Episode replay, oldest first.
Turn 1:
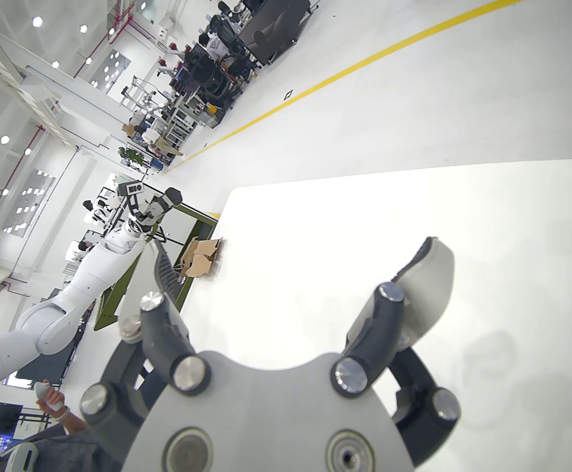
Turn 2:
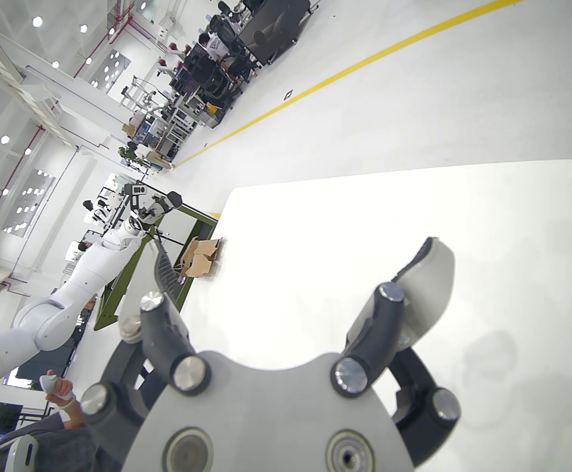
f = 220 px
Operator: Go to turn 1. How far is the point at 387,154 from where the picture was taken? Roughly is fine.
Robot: approx. 1.2m
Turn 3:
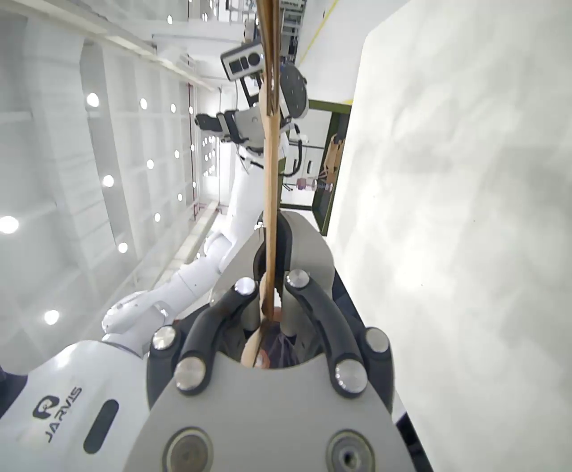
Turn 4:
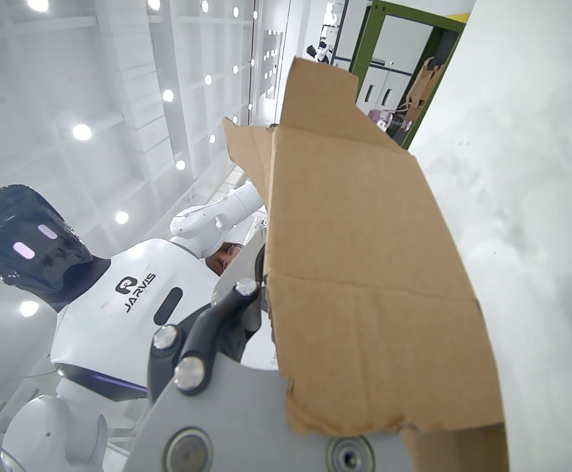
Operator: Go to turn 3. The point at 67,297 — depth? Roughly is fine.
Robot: approx. 3.5m
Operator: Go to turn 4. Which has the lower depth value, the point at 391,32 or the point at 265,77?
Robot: the point at 391,32
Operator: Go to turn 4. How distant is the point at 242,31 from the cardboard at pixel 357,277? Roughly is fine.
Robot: approx. 8.2m
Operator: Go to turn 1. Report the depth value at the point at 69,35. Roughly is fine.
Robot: approx. 4.2m
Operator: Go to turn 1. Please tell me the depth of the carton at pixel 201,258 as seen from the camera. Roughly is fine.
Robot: approx. 0.8m
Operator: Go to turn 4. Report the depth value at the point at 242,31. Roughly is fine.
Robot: approx. 6.0m
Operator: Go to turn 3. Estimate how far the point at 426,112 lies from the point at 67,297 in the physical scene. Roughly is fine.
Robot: approx. 5.3m
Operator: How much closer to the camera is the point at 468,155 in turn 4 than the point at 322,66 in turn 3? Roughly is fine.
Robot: 2.5m
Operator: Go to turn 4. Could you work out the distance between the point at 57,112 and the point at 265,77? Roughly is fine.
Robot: approx. 5.6m
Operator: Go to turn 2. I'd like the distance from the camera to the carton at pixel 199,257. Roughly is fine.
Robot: approx. 0.8m
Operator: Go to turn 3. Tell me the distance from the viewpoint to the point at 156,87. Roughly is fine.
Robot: approx. 5.6m
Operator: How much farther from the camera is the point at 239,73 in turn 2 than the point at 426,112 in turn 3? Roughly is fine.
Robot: 3.3m
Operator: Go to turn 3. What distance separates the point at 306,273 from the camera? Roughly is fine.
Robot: approx. 0.1m
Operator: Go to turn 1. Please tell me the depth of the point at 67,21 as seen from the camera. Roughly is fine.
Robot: approx. 3.8m
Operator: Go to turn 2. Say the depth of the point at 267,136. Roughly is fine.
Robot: approx. 2.4m
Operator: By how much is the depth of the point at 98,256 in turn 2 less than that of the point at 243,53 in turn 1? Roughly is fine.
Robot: 2.6m
